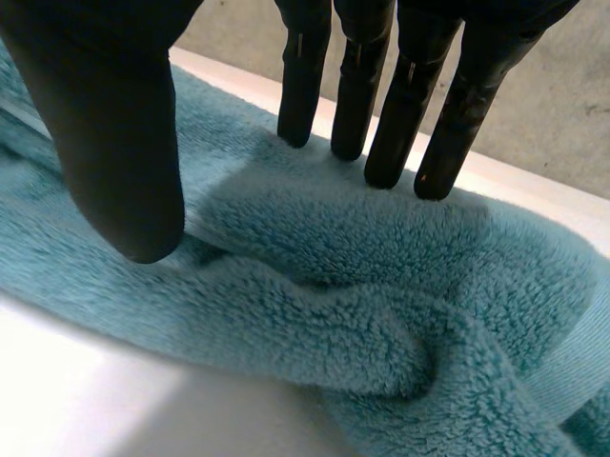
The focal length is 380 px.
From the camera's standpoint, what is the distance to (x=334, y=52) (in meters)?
0.628

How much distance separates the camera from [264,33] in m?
0.669

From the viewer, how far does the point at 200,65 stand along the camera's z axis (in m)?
0.669

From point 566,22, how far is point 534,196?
0.238m

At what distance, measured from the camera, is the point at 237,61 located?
707 mm

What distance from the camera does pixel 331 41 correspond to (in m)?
0.624

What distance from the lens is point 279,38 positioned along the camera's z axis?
0.660 metres

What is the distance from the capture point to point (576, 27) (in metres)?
0.492

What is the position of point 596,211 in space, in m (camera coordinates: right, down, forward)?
(0.388, -0.018, 0.489)

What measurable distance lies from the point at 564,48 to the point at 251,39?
1.618ft

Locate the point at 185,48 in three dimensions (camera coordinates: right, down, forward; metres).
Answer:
(-0.231, -0.353, 0.742)

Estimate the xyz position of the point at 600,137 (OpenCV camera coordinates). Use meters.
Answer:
(0.420, -0.123, 0.521)

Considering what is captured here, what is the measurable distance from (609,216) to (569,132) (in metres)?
0.133

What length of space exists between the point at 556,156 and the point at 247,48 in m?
0.547

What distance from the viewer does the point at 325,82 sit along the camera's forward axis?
2.140ft

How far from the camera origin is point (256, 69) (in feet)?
2.289

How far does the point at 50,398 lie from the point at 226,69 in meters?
0.629
